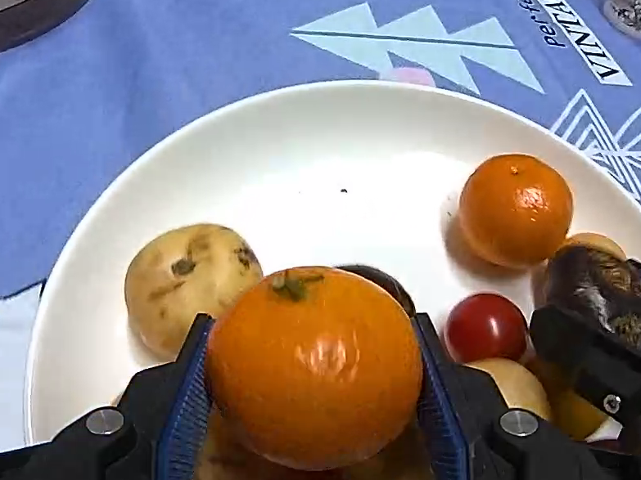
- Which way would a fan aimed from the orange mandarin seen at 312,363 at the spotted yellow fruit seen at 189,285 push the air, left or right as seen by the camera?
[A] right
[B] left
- [B]
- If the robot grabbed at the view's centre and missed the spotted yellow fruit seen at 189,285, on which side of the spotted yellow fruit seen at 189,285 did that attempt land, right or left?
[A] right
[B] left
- [A]
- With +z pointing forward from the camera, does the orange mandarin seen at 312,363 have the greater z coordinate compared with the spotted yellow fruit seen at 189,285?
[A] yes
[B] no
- [B]
